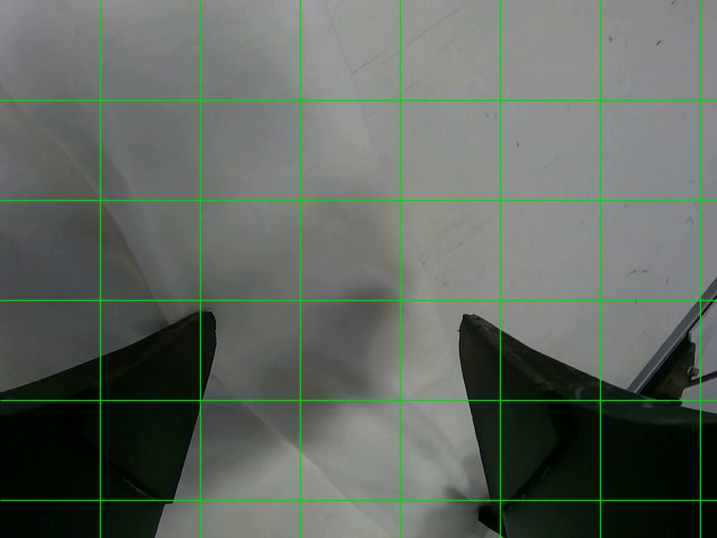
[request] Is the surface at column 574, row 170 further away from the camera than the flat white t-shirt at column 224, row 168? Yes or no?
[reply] yes
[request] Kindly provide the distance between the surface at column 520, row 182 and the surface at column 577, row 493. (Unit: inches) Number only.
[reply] 7.3
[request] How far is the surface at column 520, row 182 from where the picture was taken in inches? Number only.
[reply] 9.0
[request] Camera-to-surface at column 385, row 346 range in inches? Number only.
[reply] 8.3
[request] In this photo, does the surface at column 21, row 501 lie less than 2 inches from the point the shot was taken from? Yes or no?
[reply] no
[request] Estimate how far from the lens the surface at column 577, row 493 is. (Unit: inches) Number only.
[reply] 2.8
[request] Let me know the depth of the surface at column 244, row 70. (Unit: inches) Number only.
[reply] 5.4
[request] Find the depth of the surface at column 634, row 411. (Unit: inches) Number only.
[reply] 2.7
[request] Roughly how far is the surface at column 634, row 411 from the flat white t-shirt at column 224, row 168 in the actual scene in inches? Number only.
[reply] 5.0
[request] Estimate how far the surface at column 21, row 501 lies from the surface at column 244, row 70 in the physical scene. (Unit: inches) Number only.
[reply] 4.8
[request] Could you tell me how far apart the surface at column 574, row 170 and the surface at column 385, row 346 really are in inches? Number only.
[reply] 6.0
